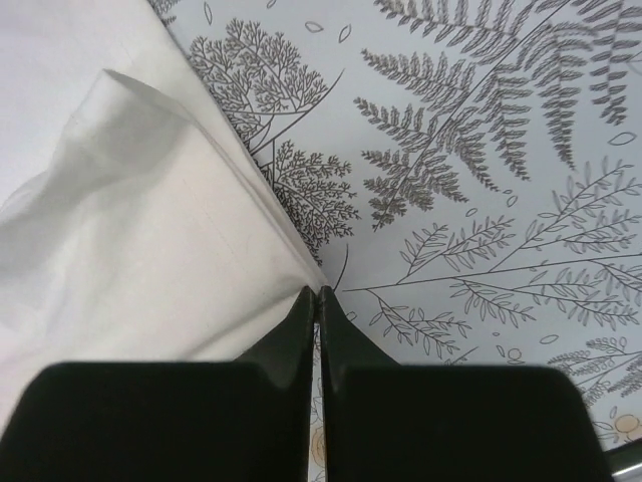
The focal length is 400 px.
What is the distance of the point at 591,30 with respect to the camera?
0.144 metres

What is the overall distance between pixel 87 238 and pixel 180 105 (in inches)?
2.96

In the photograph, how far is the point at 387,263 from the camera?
0.575ft

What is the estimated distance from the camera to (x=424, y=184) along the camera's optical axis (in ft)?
0.539

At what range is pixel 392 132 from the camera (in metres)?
0.159

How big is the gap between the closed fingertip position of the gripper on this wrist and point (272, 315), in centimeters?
4.2

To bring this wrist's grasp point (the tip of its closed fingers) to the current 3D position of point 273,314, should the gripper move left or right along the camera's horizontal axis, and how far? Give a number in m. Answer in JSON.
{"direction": "left", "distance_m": 0.021}

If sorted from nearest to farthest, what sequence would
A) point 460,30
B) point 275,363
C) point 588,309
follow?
1. point 275,363
2. point 460,30
3. point 588,309

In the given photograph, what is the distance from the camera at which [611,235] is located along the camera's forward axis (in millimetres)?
164

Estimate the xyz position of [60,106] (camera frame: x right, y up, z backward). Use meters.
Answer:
(-0.112, 0.059, -0.167)

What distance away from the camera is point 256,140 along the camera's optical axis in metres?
0.165

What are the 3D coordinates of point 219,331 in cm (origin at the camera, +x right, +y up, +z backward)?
(-4.8, -4.1, -18.6)

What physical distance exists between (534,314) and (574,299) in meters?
0.018

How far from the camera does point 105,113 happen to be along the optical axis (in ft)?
0.514

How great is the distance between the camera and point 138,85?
159 millimetres

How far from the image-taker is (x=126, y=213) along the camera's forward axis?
17.6 cm

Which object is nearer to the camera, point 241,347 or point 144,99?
point 144,99

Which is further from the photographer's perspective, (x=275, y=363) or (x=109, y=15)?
(x=109, y=15)

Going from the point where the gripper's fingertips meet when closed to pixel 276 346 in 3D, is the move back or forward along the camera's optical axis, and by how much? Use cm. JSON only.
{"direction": "back", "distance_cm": 6.1}

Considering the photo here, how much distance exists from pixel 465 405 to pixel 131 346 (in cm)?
19.5

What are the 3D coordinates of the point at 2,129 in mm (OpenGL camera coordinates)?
(-141, 51, -172)

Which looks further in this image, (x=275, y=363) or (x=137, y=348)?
(x=137, y=348)

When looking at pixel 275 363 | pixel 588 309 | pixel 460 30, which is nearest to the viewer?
pixel 275 363

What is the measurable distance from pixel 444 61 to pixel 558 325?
0.125m

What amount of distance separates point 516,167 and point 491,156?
0.037 feet

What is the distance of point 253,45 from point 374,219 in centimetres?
8.5

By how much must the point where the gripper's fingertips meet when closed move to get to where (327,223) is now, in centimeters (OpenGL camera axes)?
(0.4, 2.9, -2.3)
